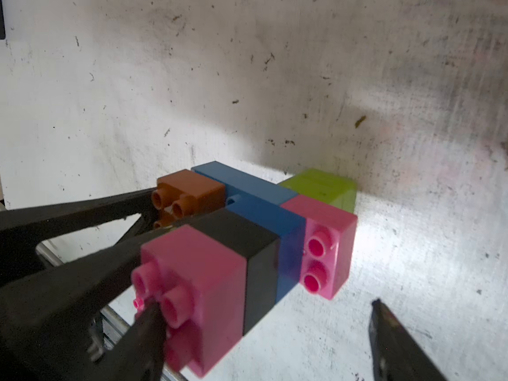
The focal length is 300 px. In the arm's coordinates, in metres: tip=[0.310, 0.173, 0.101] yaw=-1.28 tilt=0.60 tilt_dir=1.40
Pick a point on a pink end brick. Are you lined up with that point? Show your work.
Pink end brick: pixel (331, 224)
Going straight down, the gripper lands at: (324, 256)
Error right in the image ~ 0.002 m
Error up in the image ~ 0.012 m
Image right, in the arm's axes = (cos(yaw), sin(yaw)) = (cos(-1.28), sin(-1.28)) = (0.287, -0.958)
Image up, in the arm's axes = (-sin(yaw), cos(yaw)) = (0.958, 0.287)
Move = error right * image right + error up * image up = 0.002 * (0.287, -0.958) + 0.012 * (0.958, 0.287) = (0.012, 0.002) m
Goal = tip + move = (0.310, 0.173) + (0.012, 0.002) = (0.322, 0.175) m
Length of the move = sqrt(0.012**2 + 0.002**2) = 0.012 m
Lined up (within 0.02 m)? 0.012 < 0.02, so yes
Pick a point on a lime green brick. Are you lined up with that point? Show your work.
Lime green brick: pixel (331, 189)
Going straight down, the gripper lands at: (324, 256)
Error right in the image ~ -0.011 m, after correcting for the viewing angle (in raw pixels, the point is right of the landing spot)
Error up in the image ~ 0.016 m
Image right, in the arm's axes = (cos(yaw), sin(yaw)) = (cos(-1.28), sin(-1.28)) = (0.287, -0.958)
Image up, in the arm's axes = (-sin(yaw), cos(yaw)) = (0.958, 0.287)
Move = error right * image right + error up * image up = -0.011 * (0.287, -0.958) + 0.016 * (0.958, 0.287) = (0.012, 0.015) m
Goal = tip + move = (0.310, 0.173) + (0.012, 0.015) = (0.322, 0.188) m
Length of the move = sqrt(0.012**2 + 0.015**2) = 0.019 m
Lined up (within 0.02 m)? 0.019 < 0.02, so yes
